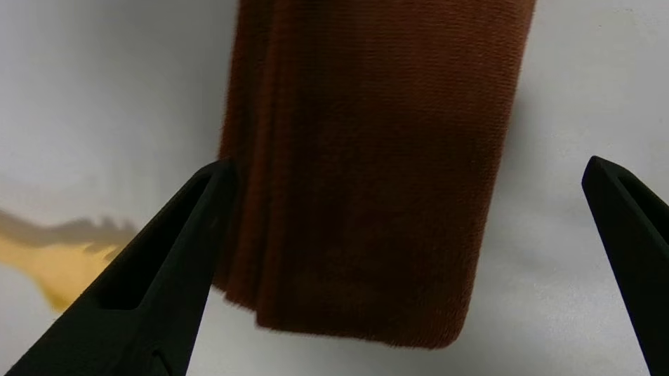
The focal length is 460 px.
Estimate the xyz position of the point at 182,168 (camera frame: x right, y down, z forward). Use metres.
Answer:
(-0.062, -0.008, 0.193)

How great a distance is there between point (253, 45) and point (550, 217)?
13.2 centimetres

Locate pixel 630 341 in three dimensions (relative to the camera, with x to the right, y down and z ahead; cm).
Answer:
(11.9, 6.2, 17.4)

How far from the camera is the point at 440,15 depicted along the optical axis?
0.151 m

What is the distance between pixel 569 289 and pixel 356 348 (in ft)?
0.297

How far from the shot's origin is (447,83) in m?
0.154

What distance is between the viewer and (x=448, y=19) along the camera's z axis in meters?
0.151

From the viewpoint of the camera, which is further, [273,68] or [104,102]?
[104,102]

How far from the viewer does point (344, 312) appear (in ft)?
0.563

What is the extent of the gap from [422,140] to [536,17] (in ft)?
0.233

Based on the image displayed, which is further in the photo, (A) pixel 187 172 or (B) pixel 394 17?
(A) pixel 187 172

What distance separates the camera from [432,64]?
153 mm

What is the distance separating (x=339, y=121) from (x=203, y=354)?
4.77 inches

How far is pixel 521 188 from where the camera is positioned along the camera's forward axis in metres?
0.178

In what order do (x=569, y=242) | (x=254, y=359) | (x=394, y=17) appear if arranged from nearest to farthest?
(x=394, y=17) → (x=569, y=242) → (x=254, y=359)

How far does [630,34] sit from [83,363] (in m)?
0.199

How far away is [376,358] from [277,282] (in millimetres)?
57

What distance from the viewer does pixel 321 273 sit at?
17.1cm

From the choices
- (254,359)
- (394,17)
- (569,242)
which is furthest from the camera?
(254,359)

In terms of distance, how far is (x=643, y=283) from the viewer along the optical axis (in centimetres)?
9.2

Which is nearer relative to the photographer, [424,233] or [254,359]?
[424,233]

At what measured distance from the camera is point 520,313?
0.181 m

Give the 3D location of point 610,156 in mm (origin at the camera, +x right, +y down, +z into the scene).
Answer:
(108, -13, 170)
